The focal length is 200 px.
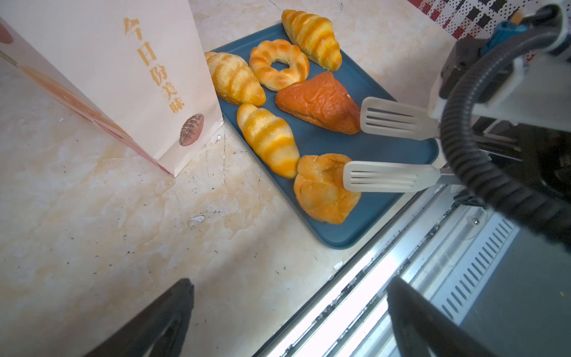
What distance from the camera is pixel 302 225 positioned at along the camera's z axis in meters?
0.273

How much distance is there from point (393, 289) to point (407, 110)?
20.7cm

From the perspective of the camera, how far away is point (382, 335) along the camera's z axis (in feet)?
0.766

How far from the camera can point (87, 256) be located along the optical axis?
22.9cm

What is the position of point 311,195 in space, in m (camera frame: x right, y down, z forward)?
(0.026, 0.022, 0.246)

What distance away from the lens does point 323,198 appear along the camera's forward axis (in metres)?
0.241

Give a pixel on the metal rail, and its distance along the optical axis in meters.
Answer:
(348, 297), 0.247 meters

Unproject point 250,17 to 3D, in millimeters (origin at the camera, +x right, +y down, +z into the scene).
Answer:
(-86, -318, 429)

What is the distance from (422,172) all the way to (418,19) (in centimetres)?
52.4

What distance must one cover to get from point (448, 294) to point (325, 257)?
0.164m

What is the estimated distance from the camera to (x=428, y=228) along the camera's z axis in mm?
294

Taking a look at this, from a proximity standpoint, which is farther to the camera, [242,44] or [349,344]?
[242,44]

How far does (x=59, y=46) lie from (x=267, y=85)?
0.248 metres

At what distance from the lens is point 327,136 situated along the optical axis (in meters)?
0.327

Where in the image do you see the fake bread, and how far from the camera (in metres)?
(318, 102), 0.298 metres

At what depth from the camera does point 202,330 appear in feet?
0.710

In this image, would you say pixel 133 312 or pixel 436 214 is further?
pixel 436 214

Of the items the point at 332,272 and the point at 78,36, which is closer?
the point at 78,36

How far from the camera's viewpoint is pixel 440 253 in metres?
0.279
